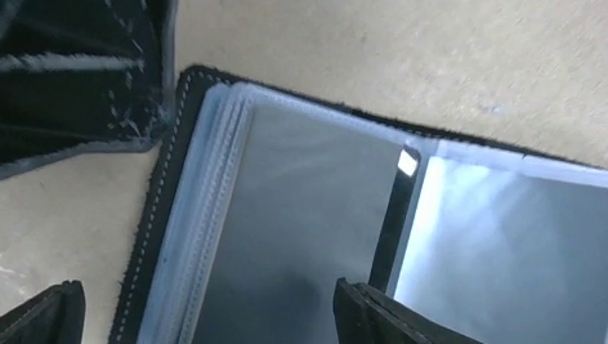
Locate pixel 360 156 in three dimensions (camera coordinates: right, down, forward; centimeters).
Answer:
(1.6, -0.5, 17.4)

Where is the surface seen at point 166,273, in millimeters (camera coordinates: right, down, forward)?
(-44, 32, 172)

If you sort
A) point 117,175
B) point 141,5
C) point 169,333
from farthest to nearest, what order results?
point 117,175 → point 169,333 → point 141,5

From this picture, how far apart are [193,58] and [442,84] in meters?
0.085

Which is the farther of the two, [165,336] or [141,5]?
[165,336]

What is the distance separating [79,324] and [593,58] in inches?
7.32

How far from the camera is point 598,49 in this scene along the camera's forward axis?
0.668 ft

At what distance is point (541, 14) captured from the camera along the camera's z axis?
0.663 ft

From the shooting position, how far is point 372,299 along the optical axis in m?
0.136

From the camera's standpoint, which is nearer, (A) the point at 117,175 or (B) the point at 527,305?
(B) the point at 527,305

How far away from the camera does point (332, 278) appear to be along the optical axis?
17.2 cm

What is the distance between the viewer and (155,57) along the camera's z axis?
0.118 metres

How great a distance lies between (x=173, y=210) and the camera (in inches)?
6.92

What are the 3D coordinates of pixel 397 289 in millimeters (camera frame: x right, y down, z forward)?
(28, 36, 178)

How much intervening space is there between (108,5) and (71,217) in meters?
0.107

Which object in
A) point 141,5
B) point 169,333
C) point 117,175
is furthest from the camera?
point 117,175

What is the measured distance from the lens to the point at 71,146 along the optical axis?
111 millimetres

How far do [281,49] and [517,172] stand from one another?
83 millimetres

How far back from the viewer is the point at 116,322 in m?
0.181

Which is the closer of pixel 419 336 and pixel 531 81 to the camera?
pixel 419 336

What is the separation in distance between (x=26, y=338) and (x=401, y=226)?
0.113m

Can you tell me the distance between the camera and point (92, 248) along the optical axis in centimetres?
18.3

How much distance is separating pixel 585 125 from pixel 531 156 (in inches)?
0.97
